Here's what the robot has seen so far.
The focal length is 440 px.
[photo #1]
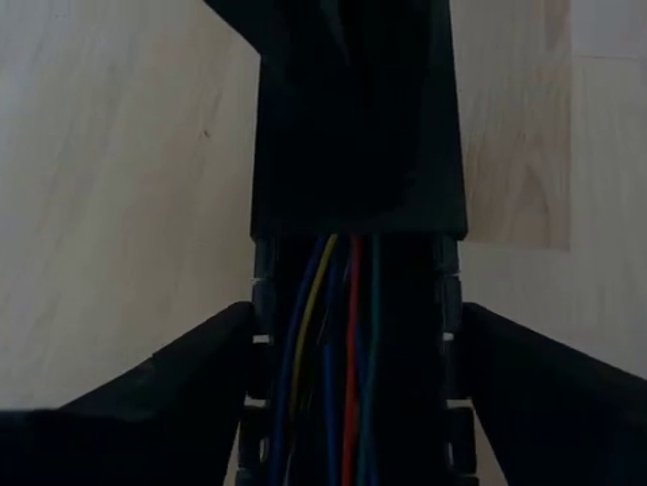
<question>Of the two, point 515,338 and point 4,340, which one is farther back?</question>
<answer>point 4,340</answer>
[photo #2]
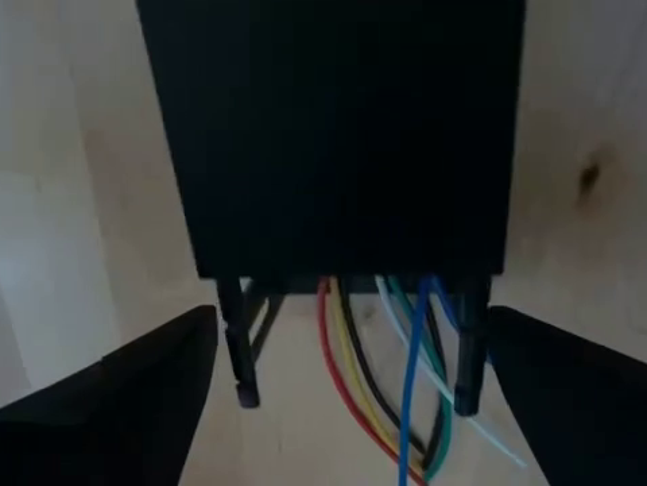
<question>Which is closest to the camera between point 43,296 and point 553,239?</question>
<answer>point 553,239</answer>
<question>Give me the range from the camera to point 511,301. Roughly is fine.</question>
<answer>12 centimetres</answer>
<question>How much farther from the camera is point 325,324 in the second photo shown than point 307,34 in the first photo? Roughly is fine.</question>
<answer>5 centimetres</answer>
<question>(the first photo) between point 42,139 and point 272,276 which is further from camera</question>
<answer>point 42,139</answer>
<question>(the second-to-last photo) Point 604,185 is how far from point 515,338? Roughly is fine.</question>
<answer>9 centimetres</answer>
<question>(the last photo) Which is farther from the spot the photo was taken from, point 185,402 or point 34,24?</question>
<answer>point 34,24</answer>
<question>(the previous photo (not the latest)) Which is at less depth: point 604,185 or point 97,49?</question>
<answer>point 604,185</answer>
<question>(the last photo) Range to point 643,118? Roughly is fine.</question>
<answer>10 centimetres</answer>
